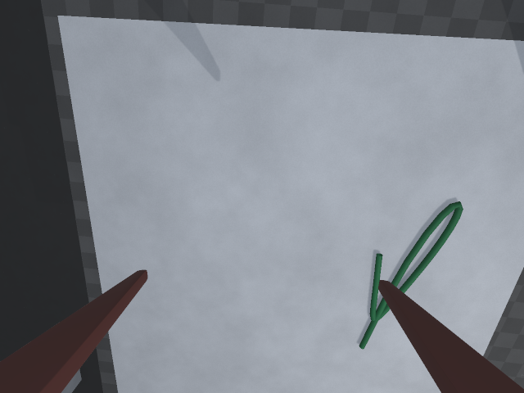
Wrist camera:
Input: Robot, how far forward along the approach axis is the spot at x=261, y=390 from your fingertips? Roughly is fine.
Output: About 105 mm
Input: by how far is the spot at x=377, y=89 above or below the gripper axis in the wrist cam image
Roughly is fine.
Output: 83 mm up
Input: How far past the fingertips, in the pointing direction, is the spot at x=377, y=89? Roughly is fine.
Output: About 99 mm
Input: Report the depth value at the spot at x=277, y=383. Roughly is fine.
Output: About 263 mm
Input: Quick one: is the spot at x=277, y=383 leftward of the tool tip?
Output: No
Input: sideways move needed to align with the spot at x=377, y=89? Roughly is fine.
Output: 76 mm to the right
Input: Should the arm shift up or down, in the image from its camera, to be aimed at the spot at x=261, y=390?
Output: Down
